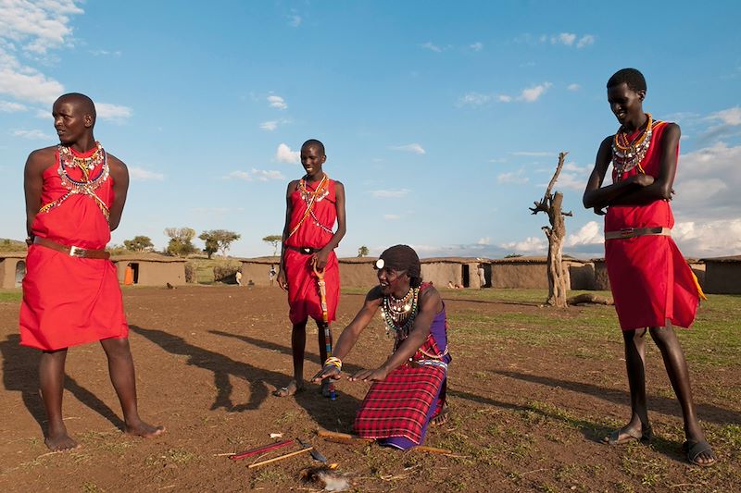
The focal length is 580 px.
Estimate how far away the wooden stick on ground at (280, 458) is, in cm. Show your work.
Endpoints: (248, 467), (313, 448)
True size ≈ 39.0 cm
Size in pixels = √((313 − 248)² + (467 − 448)²) = 68 px
Depth = focal length × true size / size in pixels = 580 × 39.0 / 68 = 332.6 cm
